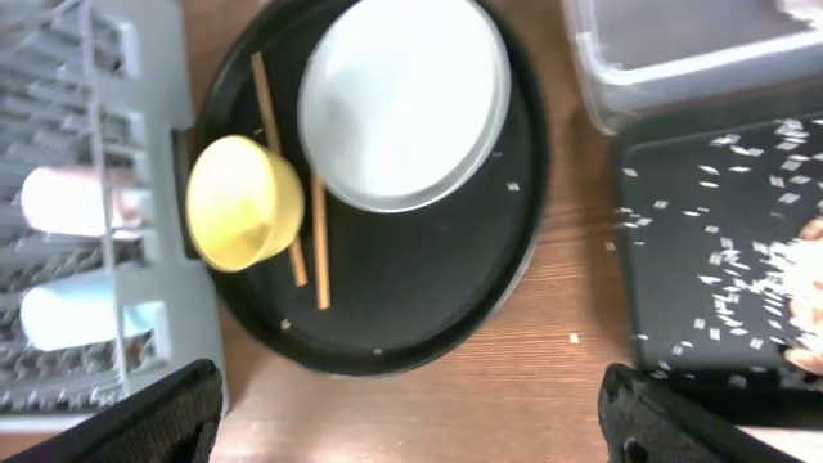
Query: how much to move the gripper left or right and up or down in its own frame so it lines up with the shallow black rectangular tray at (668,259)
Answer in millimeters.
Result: Right by 176 millimeters / down by 63 millimeters
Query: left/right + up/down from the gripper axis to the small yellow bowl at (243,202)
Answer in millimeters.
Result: Left by 170 millimeters / down by 79 millimeters
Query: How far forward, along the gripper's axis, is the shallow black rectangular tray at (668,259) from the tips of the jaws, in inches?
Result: Approx. 7.0 inches
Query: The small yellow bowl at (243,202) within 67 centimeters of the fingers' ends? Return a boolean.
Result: True
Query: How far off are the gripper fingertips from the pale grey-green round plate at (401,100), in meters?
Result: Approx. 0.304 meters
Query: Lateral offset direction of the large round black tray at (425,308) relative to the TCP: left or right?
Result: Right
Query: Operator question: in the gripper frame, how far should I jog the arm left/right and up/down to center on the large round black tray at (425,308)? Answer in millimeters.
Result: Right by 13 millimeters / down by 134 millimeters
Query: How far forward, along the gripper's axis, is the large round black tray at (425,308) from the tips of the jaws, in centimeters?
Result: Approx. 22.2 centimeters
